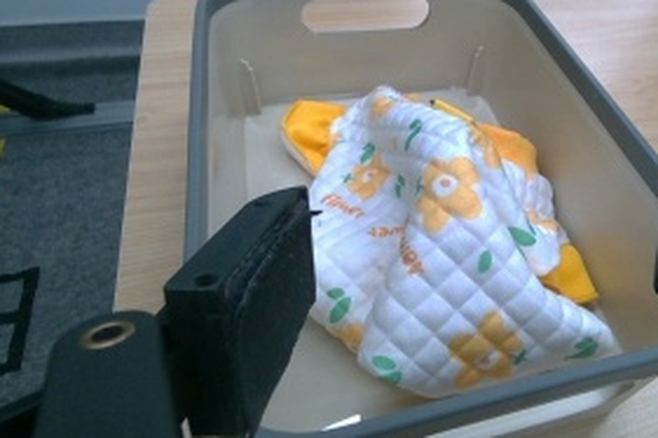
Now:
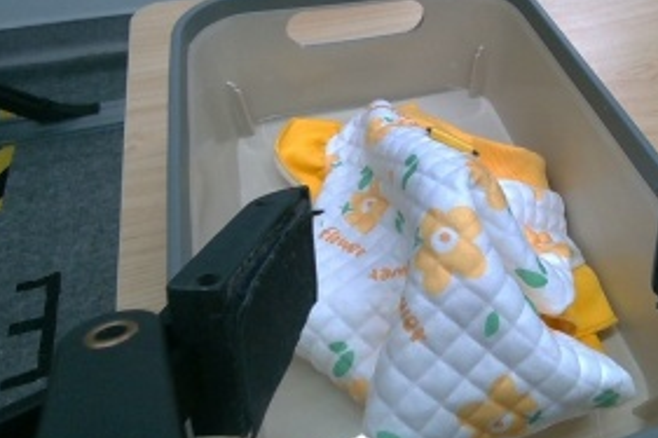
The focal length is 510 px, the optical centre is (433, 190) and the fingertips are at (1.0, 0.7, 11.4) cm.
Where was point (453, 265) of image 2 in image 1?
[451, 207]
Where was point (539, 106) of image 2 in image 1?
[533, 100]
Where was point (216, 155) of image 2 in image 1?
[227, 130]
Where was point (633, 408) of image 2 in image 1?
[610, 355]
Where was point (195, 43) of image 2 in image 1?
[216, 18]
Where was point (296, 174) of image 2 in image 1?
[300, 148]
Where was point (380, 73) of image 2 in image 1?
[384, 67]
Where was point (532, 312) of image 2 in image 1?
[522, 258]
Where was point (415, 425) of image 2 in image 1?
[409, 351]
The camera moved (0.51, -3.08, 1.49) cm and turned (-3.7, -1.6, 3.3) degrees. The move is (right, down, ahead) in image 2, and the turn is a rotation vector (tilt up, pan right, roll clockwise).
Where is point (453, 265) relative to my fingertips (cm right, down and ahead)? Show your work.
Same point in image 1: (451, 207)
Lens distortion: small
Corrected for the turn = (451, 207) rotated by (3.7, 1.6, -3.3) degrees = (465, 173)
Parallax in y = 173 - 265 = -92 px
Pixels from centre = 173 - 190 = -17 px
Depth = (focal length * move down - pixels from centre * move ahead) / parallax = (510 * (-3.08) - (-17) * 1.49) / (-92) = (-1570.8 - (-25.33)) / (-92) = -1545.47 / (-92) = 16.8 cm
Right of the camera = (x - centre x) * depth / focal length = (453 - 433) * 16.8 / 510 = 0.7 cm
Down from the camera = (y - centre y) * depth / focal length = (265 - 190) * 16.8 / 510 = 2.5 cm
From the fingertips = (right, down, depth) - fingertips = (0.7, 2.5, 16.8) - (1.0, 0.7, 11.4) = (-0.3, 1.8, 5.4) cm
Between the fingers? no
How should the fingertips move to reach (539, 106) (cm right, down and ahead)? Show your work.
Same point in image 1: (533, 100)
Lens distortion: small
Corrected for the turn = (533, 100) rotated by (3.7, 1.6, -3.3) degrees = (543, 59)
Parallax in y = 59 - 106 = -47 px
Pixels from centre = 59 - 190 = -131 px
Depth = (focal length * move down - pixels from centre * move ahead) / parallax = (510 * (-3.08) - (-131) * 1.49) / (-47) = (-1570.8 - (-195.19)) / (-47) = -1375.61 / (-47) = 29.3 cm
Right of the camera = (x - centre x) * depth / focal length = (539 - 433) * 29.3 / 510 = 6.1 cm
Down from the camera = (y - centre y) * depth / focal length = (106 - 190) * 29.3 / 510 = -4.8 cm
From the fingertips = (right, down, depth) - fingertips = (6.1, -4.8, 29.3) - (1.0, 0.7, 11.4) = (5.1, -5.5, 17.9) cm
Between the fingers? no
